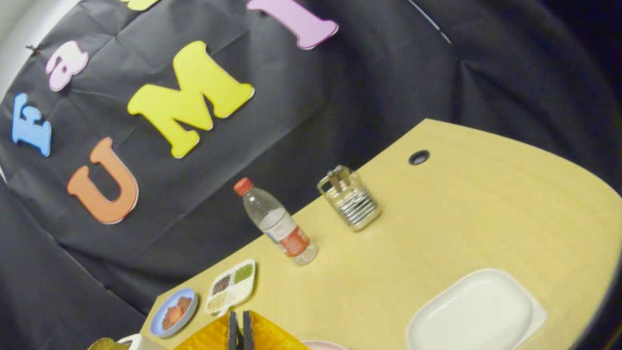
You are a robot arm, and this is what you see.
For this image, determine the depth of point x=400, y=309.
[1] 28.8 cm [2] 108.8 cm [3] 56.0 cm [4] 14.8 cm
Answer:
1
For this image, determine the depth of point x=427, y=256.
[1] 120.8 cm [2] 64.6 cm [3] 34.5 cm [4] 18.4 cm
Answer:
3
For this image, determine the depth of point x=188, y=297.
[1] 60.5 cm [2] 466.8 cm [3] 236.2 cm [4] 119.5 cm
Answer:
1
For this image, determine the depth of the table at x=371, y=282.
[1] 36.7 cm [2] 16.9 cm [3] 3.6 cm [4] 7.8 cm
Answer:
1
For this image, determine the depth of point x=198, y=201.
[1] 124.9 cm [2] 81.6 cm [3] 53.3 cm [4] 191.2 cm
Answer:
2
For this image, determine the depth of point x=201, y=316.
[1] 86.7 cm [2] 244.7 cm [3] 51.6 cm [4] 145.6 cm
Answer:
3
